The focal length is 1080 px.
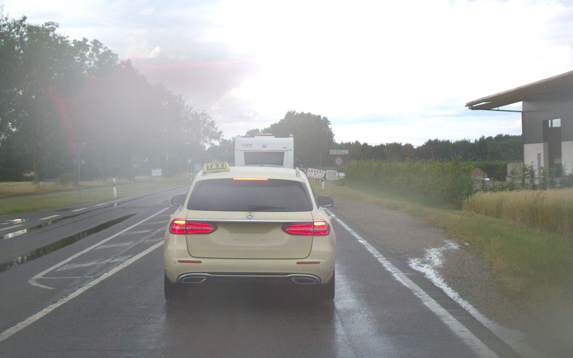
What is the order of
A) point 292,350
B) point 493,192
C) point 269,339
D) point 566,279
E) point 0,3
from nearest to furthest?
point 292,350 < point 269,339 < point 566,279 < point 493,192 < point 0,3

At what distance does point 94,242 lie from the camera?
2104cm

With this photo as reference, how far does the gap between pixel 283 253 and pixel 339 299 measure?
1.08m

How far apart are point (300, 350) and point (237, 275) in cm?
204

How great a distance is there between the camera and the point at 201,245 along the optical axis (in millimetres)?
10638

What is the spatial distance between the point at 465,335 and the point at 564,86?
66.2 m

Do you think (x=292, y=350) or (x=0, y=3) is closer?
(x=292, y=350)

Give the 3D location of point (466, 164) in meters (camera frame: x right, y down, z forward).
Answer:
(7.32, -0.58, 43.79)

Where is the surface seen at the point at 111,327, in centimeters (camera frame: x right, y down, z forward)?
(-162, 137, 996)

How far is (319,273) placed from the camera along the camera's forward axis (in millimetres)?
10598

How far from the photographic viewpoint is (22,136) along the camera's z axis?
2822 inches

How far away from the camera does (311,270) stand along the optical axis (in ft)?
34.8

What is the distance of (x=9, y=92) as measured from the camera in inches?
2197

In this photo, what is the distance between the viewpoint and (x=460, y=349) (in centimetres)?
881

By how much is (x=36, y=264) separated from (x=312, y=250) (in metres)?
7.19

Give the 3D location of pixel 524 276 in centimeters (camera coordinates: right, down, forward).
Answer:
(304, 124, 1377)

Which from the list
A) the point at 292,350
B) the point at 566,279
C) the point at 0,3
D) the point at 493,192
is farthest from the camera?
the point at 0,3

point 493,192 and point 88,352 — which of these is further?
point 493,192

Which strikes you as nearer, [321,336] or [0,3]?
[321,336]

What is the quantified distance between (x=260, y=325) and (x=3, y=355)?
2620 millimetres

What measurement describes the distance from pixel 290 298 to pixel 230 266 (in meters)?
0.67

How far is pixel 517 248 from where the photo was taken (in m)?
17.1

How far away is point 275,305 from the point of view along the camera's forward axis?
35.2 feet
